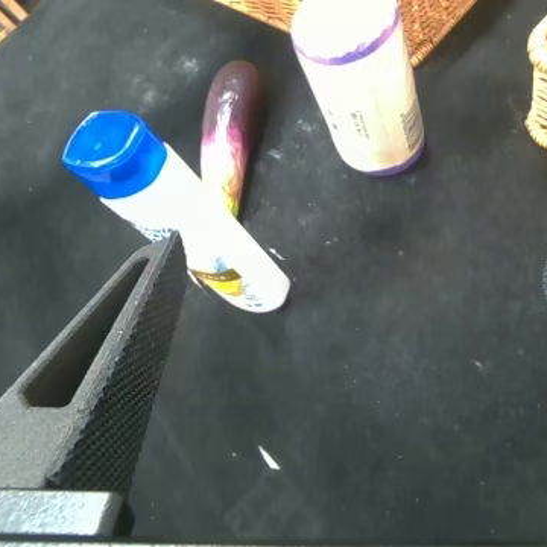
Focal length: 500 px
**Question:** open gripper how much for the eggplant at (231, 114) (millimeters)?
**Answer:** The eggplant at (231, 114): about 41 mm.

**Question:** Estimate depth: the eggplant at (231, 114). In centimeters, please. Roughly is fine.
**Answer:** Estimated at 39 cm.

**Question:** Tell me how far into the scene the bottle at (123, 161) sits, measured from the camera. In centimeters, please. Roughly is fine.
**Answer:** About 21 cm from the camera.

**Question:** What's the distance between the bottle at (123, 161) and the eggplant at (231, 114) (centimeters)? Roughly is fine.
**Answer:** Just about 20 cm.

